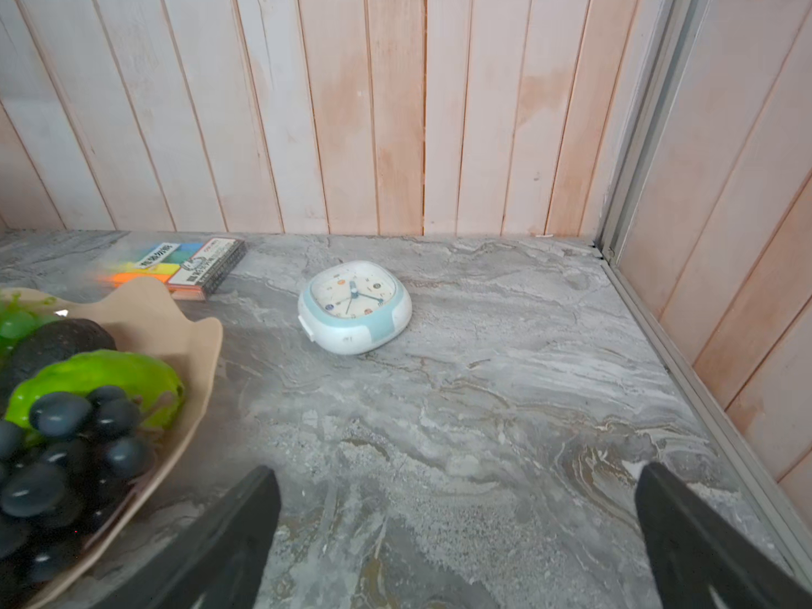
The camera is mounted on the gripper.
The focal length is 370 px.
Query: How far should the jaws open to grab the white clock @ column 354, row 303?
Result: 9.5 cm
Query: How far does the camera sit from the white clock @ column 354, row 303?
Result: 34.8 cm
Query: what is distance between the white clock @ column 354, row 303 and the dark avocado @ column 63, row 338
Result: 19.7 cm
